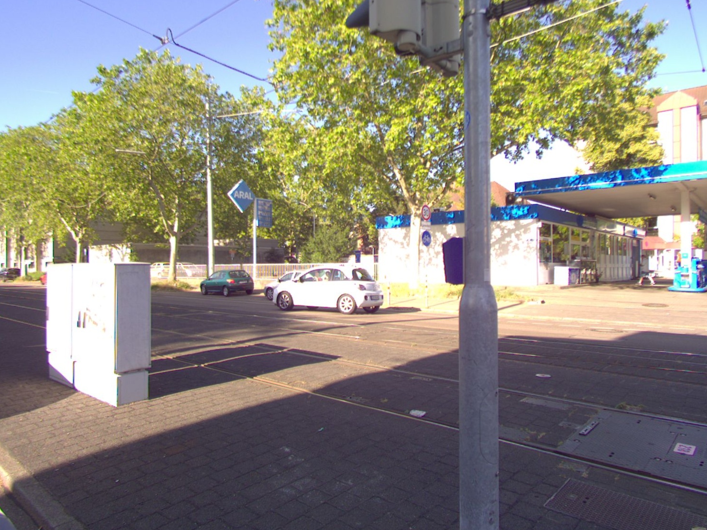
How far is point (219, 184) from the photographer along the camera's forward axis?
117 feet

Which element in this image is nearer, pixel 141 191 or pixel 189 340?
pixel 189 340

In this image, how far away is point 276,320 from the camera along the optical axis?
40.6 feet

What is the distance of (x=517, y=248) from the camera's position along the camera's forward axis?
2336 cm

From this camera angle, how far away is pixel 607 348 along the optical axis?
306 inches

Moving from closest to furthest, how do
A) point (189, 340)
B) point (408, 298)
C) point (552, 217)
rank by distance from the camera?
point (189, 340) < point (408, 298) < point (552, 217)

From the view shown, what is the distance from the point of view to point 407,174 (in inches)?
970

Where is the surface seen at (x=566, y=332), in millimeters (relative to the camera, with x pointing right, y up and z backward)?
(4554, -1398, -10251)

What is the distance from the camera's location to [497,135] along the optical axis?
1925 mm

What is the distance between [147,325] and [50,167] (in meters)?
40.7

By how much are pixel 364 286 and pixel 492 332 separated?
4840 millimetres

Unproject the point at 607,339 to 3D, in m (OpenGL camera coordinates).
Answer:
(4.81, -1.36, -9.08)

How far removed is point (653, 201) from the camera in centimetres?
2576

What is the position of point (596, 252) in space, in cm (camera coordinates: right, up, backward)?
(1555, 78, -3062)

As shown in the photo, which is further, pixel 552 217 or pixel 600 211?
pixel 600 211

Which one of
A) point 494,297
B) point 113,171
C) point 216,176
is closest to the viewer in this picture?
point 494,297

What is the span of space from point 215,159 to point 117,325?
30364 mm

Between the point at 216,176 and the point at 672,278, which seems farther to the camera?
the point at 672,278

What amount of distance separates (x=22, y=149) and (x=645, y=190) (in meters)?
44.3

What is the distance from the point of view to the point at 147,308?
4869 mm

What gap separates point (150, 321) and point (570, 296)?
17.9 metres

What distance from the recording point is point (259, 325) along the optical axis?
11275mm

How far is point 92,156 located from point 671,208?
37.5 metres
